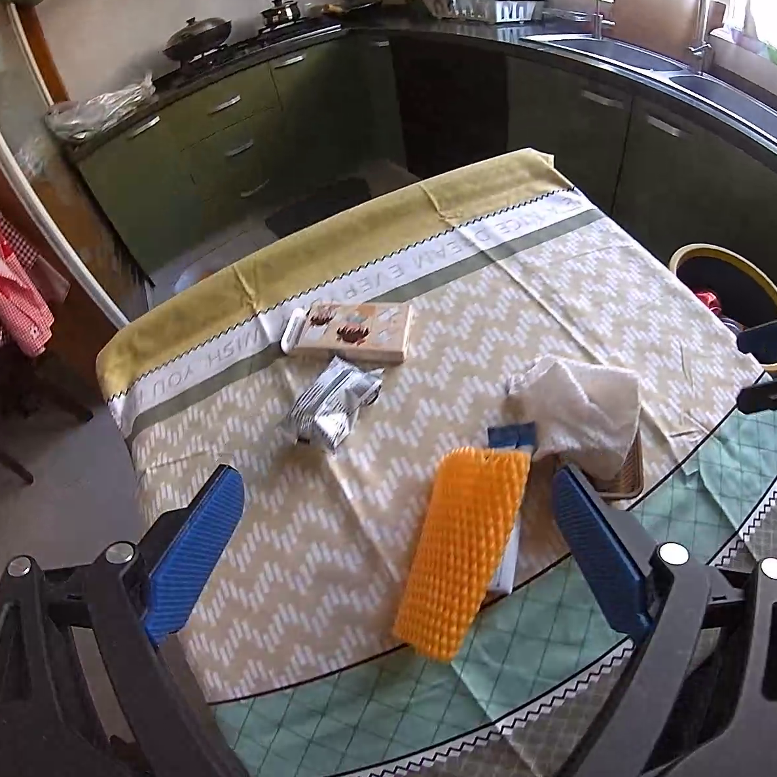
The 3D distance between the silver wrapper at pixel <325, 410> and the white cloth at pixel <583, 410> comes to 7.5in.
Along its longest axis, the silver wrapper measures 3.0in.
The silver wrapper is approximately 1.7in in width.
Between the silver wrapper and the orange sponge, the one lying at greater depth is the silver wrapper.
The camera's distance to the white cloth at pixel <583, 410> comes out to 10.1in.
